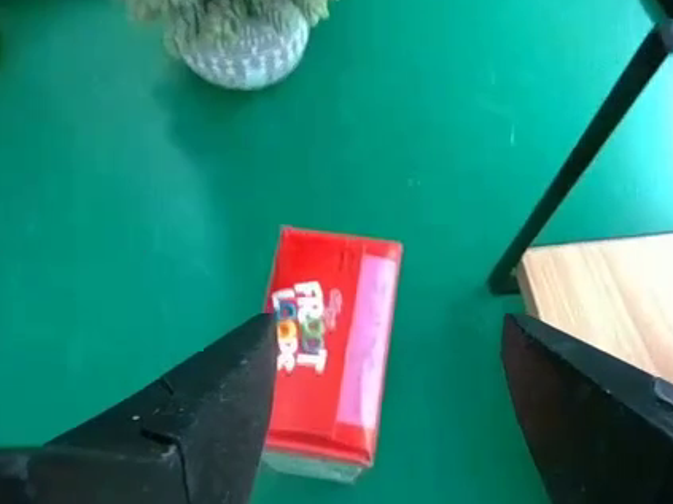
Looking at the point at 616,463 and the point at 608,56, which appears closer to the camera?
the point at 616,463

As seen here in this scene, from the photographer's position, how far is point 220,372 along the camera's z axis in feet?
0.25

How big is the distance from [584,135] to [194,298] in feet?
0.69

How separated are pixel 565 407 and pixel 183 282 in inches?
9.69

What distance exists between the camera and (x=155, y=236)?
307 mm

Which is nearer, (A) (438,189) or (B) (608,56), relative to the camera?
(A) (438,189)

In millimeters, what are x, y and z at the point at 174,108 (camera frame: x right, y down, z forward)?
(-108, -95, 350)

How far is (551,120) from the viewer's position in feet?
1.17

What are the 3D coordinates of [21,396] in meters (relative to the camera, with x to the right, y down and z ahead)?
(-0.158, 0.073, 0.264)

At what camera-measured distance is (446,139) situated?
34.5 centimetres

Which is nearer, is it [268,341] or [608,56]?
[268,341]

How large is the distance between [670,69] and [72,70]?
17.08 inches

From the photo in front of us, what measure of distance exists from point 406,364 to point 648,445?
217mm

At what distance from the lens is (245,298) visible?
29.1 cm

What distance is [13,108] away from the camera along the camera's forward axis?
347 mm

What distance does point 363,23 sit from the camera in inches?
15.49

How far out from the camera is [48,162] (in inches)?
12.92
